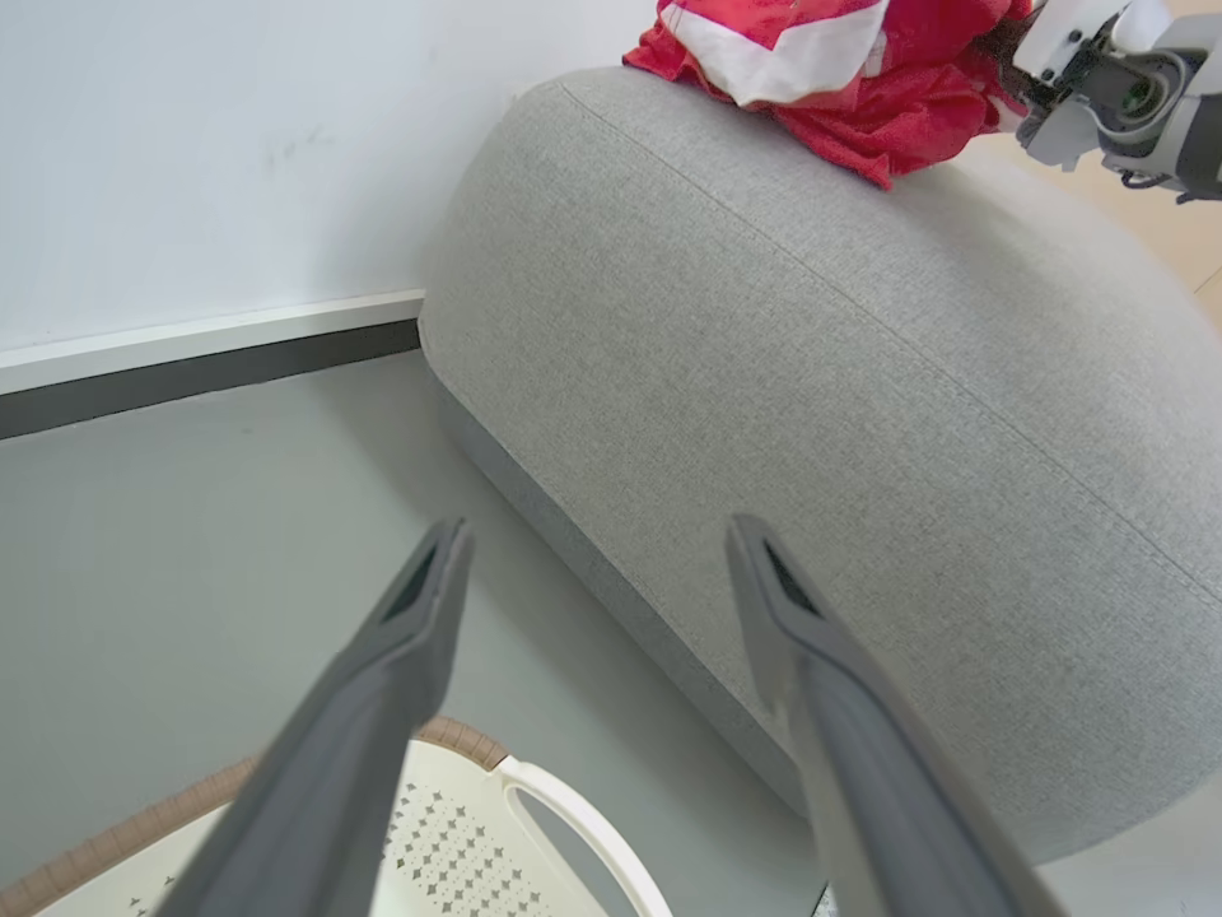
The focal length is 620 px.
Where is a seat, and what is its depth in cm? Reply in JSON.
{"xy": [850, 422], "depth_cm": 30.1}
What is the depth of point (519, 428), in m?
0.44
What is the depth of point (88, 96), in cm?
33.6
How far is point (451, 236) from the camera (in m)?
0.43
